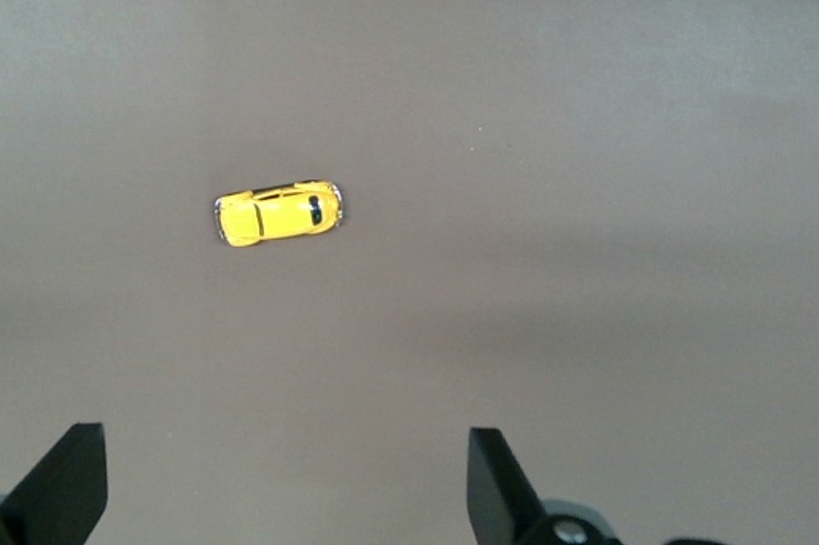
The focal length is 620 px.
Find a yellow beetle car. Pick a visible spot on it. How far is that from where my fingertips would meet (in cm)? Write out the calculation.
Where the fingertips would meet: pixel (292, 440), depth ≈ 16.4 cm
Yellow beetle car: pixel (306, 207), depth ≈ 53.2 cm
Ahead = object depth - fingertip depth = 53.2 - 16.4 = 36.8 cm
Right of the fingertips ≈ -1.2 cm
Down from the fingertips ≈ -6.8 cm
Distance = √(ahead² + right² + down²) = √(36.8² + (-1.2)² + (-6.8)²) = 37.4 cm
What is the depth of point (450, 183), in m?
0.57
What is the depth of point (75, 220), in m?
0.57
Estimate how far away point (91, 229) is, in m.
0.57
